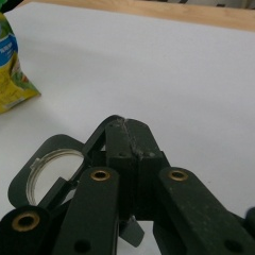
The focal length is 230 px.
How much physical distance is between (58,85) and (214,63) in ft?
0.770

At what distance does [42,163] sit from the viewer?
0.642 ft

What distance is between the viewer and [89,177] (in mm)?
71

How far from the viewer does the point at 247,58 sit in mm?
326

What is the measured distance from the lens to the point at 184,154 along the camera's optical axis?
26.4 centimetres

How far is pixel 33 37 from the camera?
46.7cm

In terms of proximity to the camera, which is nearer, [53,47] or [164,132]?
[164,132]

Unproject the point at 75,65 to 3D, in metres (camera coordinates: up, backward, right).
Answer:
(0.106, -0.388, -0.090)

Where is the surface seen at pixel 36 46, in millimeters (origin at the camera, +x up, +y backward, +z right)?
(162, -445, -181)

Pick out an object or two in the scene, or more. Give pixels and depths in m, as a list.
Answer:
- lid (42, 175): 0.192 m

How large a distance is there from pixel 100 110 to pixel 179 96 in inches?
4.22

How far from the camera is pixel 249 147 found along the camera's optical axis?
255mm

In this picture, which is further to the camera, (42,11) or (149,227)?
(42,11)

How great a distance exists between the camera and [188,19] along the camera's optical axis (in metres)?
0.433

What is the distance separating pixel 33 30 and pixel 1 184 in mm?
352

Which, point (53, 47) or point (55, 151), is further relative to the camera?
point (53, 47)

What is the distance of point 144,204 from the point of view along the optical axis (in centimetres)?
8.3
